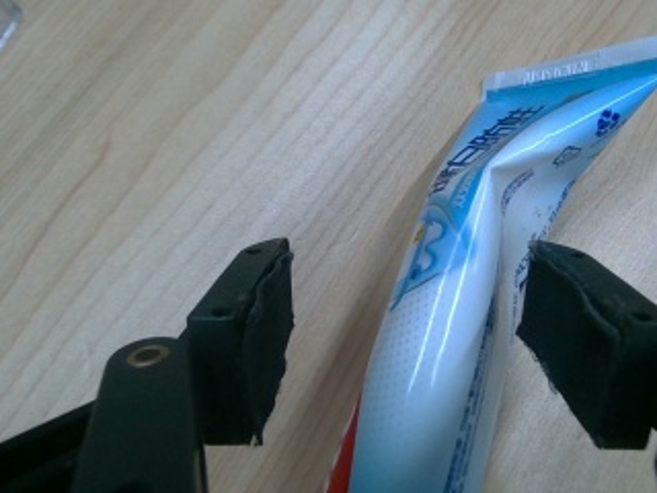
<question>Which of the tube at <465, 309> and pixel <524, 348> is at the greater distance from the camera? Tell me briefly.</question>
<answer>Of the tube at <465, 309> and pixel <524, 348>, the more remote from the camera is pixel <524, 348>.</answer>
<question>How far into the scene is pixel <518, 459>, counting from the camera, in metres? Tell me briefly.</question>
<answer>Relative to the camera, pixel <518, 459> sits at a depth of 0.120 m.</answer>
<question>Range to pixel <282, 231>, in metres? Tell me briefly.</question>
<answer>Looking through the camera, pixel <282, 231> is about 0.142 m away.</answer>
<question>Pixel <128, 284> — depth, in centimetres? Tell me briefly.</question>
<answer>The z-distance from the camera to pixel <128, 284> is 14.3 cm.</answer>
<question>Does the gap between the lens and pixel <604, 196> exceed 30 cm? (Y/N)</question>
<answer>N</answer>
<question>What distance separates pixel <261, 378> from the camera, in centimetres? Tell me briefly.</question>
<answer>Relative to the camera, pixel <261, 378> sits at a depth of 8.2 cm.</answer>
